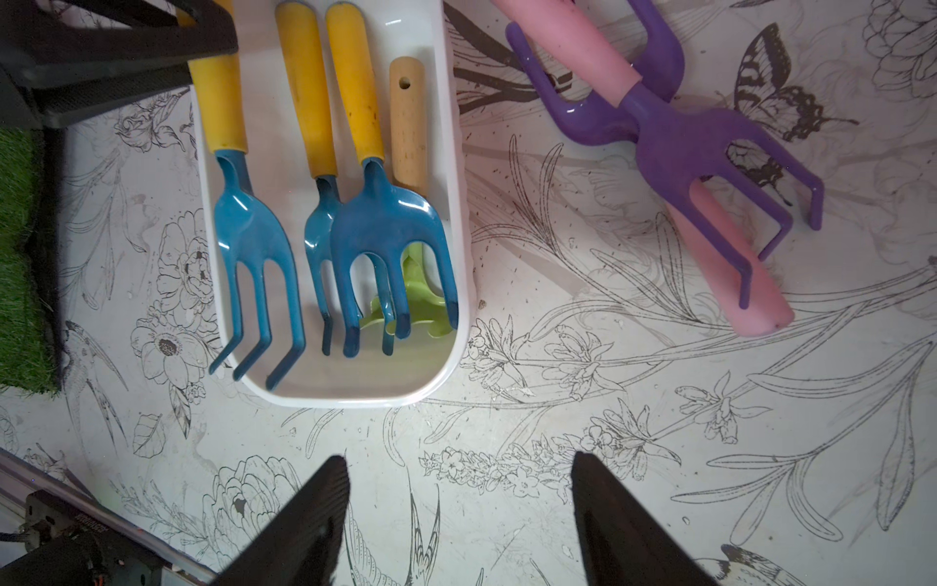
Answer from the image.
Describe the move, relative to the hand, that would put the fingertips at the pink handle @ 554,23. [millimeters] Format: JSON Use signs: + is right and down and forward.
=> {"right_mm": 49, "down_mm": -127, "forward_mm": 153}
